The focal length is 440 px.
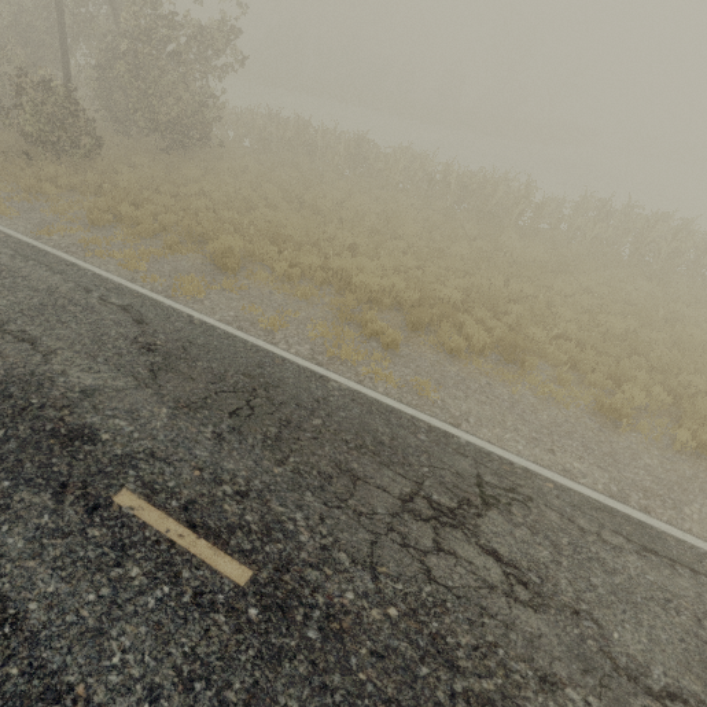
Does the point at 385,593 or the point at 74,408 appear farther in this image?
the point at 74,408

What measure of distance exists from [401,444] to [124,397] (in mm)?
3930

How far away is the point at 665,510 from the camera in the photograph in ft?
21.1

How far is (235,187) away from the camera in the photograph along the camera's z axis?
15548mm

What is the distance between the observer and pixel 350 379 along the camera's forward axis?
24.5 ft

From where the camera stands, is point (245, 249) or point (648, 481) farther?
point (245, 249)

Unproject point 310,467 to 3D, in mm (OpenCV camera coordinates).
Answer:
(-553, 1462, 5522)

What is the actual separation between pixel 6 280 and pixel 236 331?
4346 mm

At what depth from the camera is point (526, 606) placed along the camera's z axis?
4.53 m

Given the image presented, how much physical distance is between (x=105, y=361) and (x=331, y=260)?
20.8 feet

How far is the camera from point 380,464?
5.82m

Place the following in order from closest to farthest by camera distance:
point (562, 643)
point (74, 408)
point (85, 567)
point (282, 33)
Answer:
point (85, 567) < point (562, 643) < point (74, 408) < point (282, 33)

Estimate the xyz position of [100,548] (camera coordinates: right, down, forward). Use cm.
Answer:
(-250, 193, 414)

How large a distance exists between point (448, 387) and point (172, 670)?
590 cm

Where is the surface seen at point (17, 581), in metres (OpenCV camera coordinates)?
(-3.06, 2.07, 3.75)

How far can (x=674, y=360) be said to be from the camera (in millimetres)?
9621

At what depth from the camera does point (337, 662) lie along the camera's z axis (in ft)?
12.2

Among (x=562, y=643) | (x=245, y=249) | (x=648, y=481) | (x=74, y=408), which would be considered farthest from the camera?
(x=245, y=249)

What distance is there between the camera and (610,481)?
6.72 metres

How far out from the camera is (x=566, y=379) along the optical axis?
8688 millimetres

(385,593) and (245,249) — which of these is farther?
(245,249)

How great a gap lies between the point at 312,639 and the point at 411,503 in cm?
201
